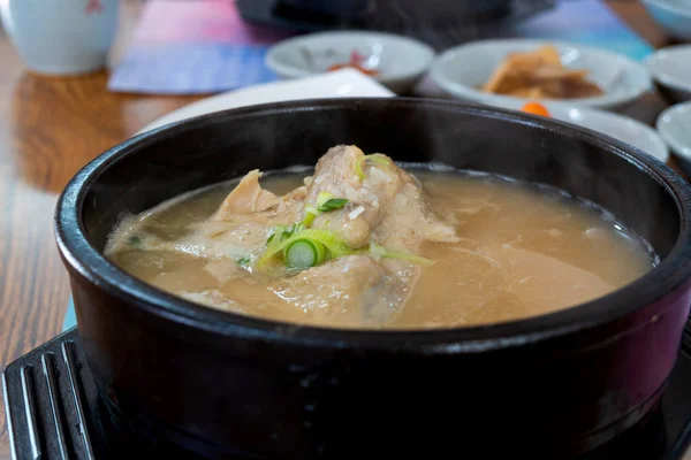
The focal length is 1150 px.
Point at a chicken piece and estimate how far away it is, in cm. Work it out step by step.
Position in the image: (365, 196)
Edges: (313, 177), (453, 230)
Span in pixels = sqrt((453 - 313)^2 + (230 - 177)^2) = 150 px
True span ≈ 4.5 cm
Depth = focal length * true span / span in pixels = 1150 * 4.5 / 150 = 34.5 cm
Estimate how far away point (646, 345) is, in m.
0.267
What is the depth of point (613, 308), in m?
0.253
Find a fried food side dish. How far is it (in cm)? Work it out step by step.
Position in the image: (540, 77)
Edges: (492, 74), (601, 89)
Span in pixels = sqrt((601 - 492)^2 + (89 - 74)^2) = 110 px
True span ≈ 5.5 cm
Depth = focal length * true span / span in pixels = 1150 * 5.5 / 110 = 57.5 cm
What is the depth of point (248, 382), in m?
0.254
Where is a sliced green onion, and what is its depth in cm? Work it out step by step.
Position in the image: (313, 236)
Edges: (264, 251), (344, 242)
Span in pixels = sqrt((344 - 264)^2 + (251 - 242)^2) = 81 px
True span ≈ 2.3 cm
Depth = focal length * true span / span in pixels = 1150 * 2.3 / 81 = 32.7 cm
